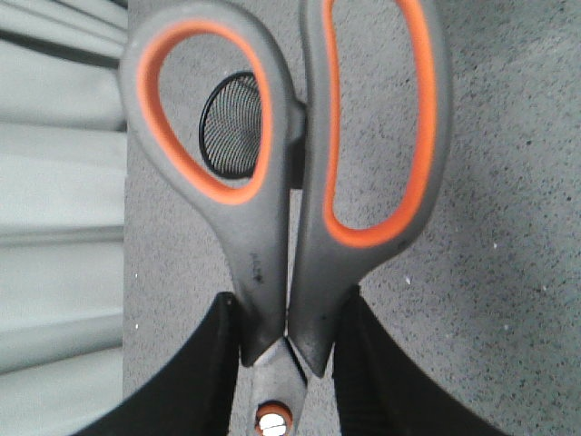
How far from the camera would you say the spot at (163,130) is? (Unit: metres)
0.099
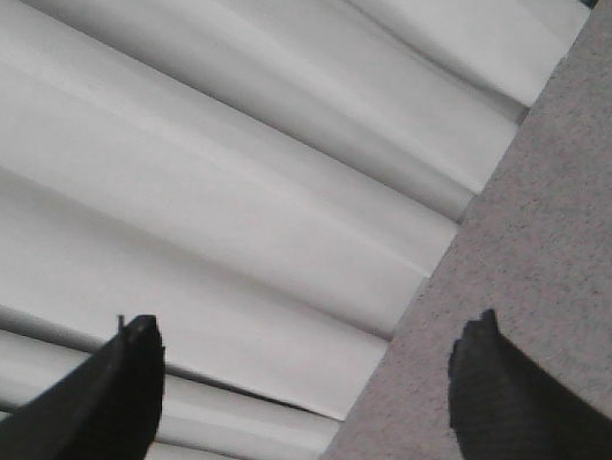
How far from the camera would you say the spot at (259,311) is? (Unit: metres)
0.584
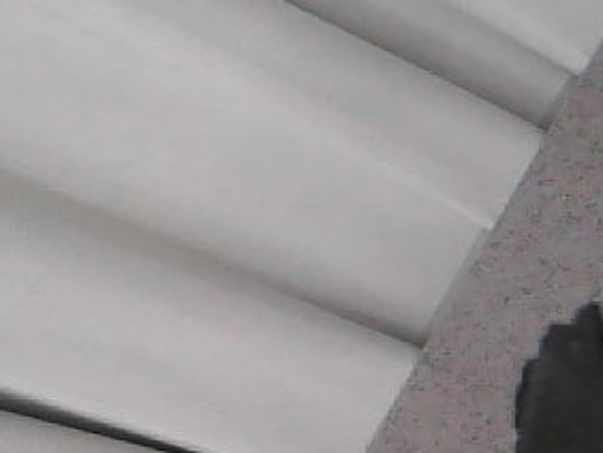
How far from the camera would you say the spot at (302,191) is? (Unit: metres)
0.613
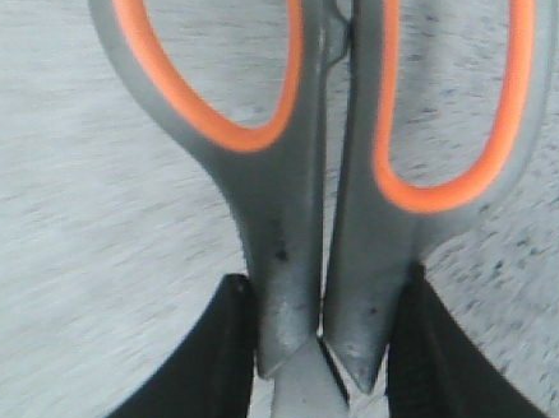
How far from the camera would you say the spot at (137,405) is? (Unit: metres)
0.078
